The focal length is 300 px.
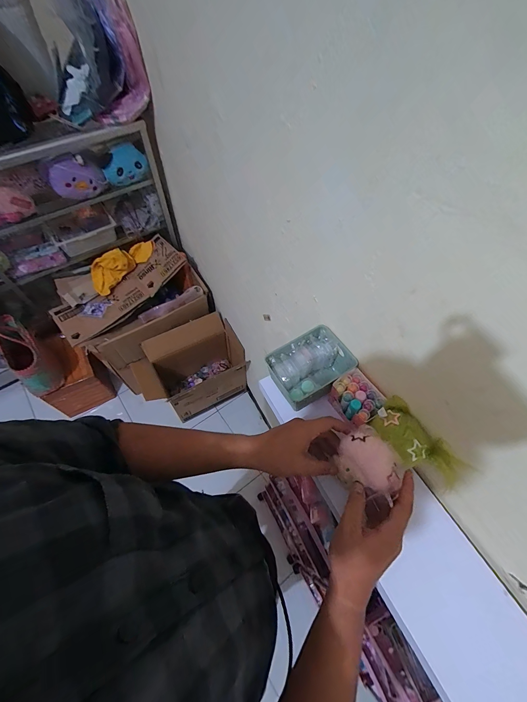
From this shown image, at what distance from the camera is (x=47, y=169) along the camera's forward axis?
3.217 feet

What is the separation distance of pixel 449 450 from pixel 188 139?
1.275 m

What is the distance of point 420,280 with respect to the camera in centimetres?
35.3

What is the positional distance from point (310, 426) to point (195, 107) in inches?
42.88

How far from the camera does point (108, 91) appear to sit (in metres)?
0.941

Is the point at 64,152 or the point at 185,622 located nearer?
the point at 185,622

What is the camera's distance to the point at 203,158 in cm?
118.6

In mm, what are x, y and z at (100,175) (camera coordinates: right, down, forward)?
(-602, -652, 1097)

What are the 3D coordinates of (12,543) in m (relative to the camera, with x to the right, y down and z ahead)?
(-0.170, 0.131, 0.201)

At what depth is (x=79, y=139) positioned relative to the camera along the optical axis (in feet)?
3.229

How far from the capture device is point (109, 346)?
1.234m

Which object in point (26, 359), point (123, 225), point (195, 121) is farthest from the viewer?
point (123, 225)

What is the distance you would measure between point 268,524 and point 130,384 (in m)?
0.932

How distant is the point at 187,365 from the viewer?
1.519 metres

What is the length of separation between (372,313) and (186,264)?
1.101m

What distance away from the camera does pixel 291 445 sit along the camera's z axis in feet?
1.439

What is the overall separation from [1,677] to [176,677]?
11.3 cm

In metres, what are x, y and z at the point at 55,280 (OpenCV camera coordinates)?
(-0.901, -0.307, 1.282)

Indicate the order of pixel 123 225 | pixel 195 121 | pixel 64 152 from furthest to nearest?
pixel 123 225 > pixel 195 121 > pixel 64 152

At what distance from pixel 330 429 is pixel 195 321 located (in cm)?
103.6

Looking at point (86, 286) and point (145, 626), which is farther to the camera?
point (86, 286)

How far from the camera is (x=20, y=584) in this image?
0.614 feet

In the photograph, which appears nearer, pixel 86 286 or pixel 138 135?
pixel 138 135
